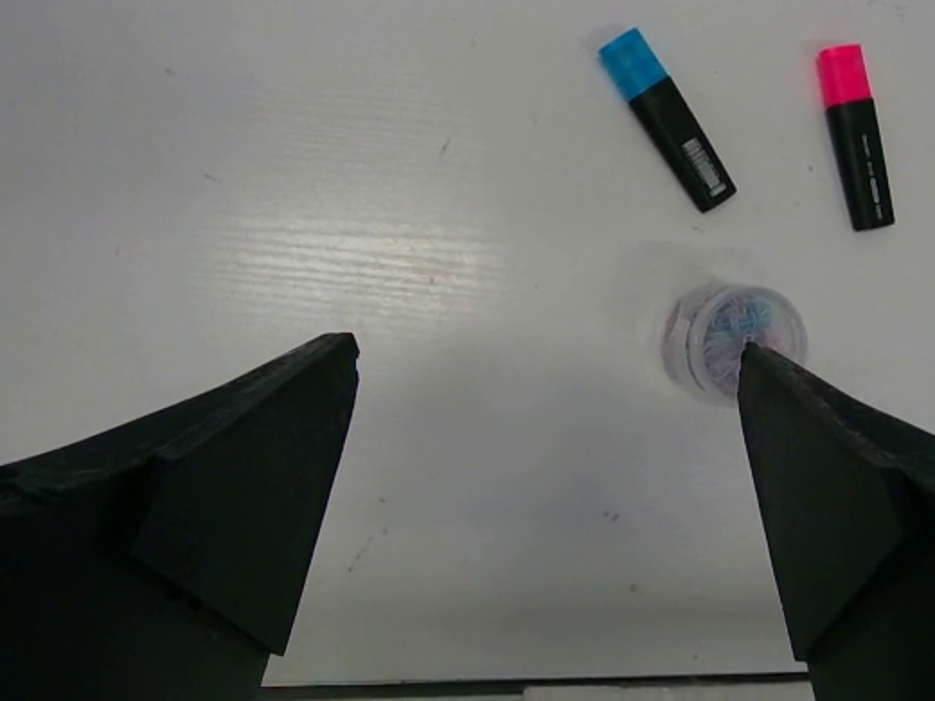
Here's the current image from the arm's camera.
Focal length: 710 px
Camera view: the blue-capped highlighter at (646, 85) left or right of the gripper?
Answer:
I'd say right.
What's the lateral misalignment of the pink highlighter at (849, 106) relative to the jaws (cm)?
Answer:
Maybe 16 centimetres to the right.
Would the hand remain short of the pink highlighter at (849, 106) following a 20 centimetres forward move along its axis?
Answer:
Yes
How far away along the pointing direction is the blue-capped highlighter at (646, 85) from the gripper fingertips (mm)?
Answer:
236 millimetres in the pointing direction.
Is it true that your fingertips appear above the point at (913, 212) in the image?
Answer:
No.
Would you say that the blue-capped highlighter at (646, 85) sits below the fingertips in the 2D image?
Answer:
No.
